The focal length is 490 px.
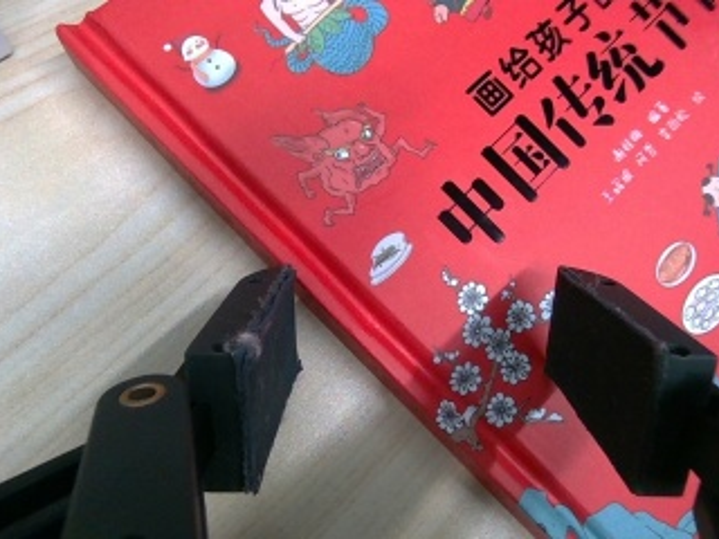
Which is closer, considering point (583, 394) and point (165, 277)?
point (583, 394)

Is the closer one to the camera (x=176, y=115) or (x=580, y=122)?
(x=176, y=115)

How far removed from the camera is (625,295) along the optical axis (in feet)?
0.264

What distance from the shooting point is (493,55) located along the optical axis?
11.4 cm

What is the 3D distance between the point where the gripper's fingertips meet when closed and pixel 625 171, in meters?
0.060

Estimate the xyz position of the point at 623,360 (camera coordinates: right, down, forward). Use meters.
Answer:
(0.040, 0.014, 0.072)

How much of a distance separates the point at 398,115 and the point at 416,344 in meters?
0.049

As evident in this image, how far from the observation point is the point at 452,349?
0.098m

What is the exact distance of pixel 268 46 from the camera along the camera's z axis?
0.333 ft

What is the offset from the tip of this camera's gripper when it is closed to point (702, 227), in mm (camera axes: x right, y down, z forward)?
(72, -18, 6)

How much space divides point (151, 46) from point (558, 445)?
0.367 ft

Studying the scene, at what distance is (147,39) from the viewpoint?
0.097 metres

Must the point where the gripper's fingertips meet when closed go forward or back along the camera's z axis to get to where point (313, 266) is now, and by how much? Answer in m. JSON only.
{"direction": "back", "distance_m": 0.018}

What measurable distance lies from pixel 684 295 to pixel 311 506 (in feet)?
0.316

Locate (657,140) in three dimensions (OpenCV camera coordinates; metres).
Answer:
(0.078, -0.034, 0.123)

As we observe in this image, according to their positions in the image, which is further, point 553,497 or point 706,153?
point 706,153

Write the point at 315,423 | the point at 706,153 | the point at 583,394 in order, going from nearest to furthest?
the point at 583,394 < the point at 315,423 < the point at 706,153

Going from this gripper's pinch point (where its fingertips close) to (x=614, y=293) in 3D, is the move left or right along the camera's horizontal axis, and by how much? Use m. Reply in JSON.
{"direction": "right", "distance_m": 0.029}

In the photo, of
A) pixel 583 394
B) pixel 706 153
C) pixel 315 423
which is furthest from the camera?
pixel 706 153

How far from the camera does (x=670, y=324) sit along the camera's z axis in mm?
70

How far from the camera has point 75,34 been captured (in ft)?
0.318

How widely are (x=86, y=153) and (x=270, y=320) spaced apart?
0.069m

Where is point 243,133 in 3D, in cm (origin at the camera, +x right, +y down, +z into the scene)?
(-2.3, -2.7, 9.7)

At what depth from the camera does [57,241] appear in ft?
0.343

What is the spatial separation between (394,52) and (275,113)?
3.1 cm

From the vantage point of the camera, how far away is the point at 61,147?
4.36 inches

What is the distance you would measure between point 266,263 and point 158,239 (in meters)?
0.025
